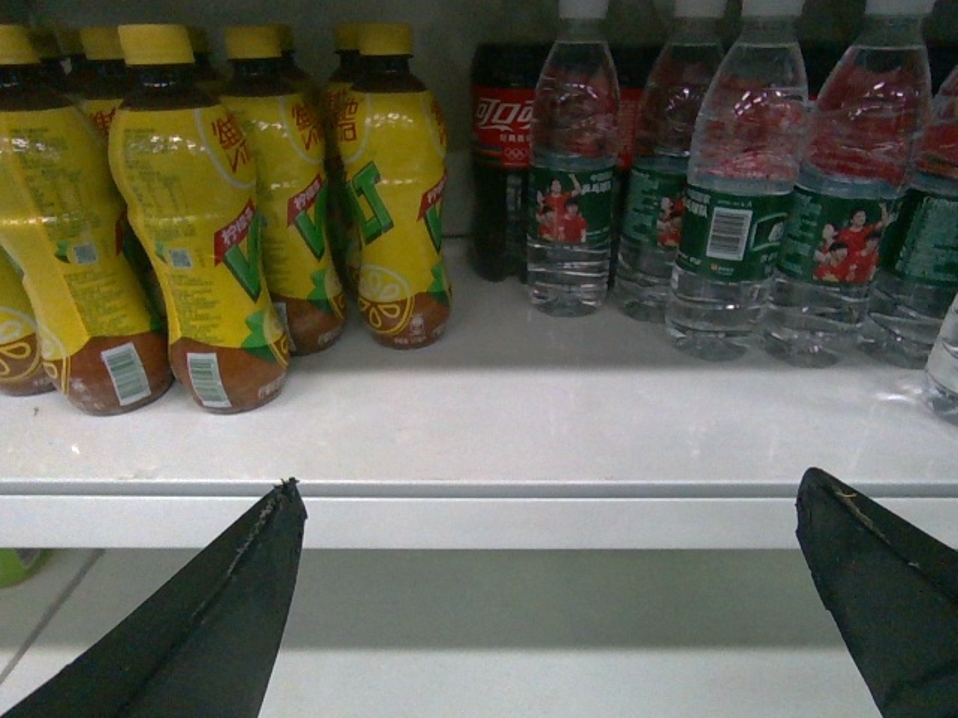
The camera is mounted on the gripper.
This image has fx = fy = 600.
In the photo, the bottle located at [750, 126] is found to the right of the gripper.
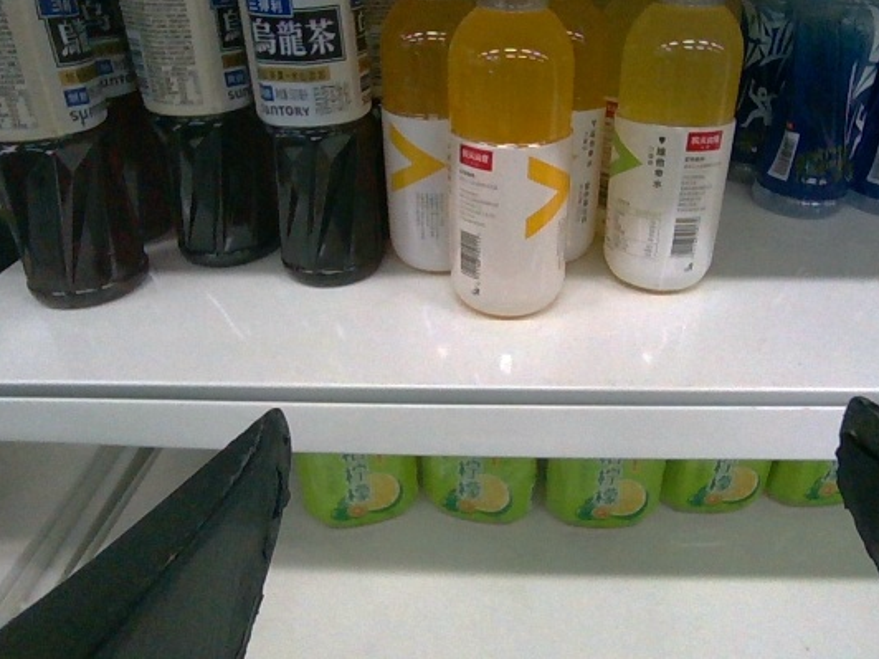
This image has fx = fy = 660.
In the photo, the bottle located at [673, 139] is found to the right of the gripper.
